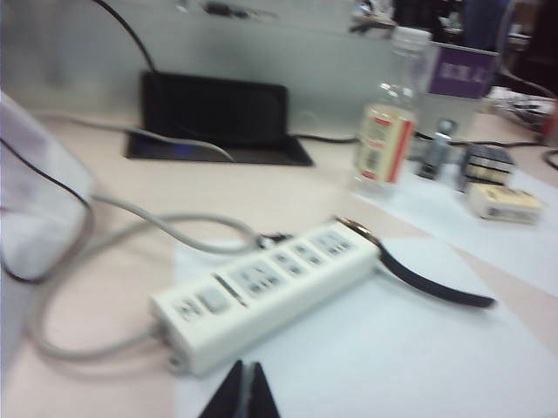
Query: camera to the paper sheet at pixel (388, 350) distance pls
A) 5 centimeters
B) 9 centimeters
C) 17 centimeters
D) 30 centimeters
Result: D)
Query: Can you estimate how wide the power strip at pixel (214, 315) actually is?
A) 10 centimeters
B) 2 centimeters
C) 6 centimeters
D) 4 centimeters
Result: C)
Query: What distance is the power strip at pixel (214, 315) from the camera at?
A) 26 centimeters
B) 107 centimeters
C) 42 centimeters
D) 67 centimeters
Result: A)
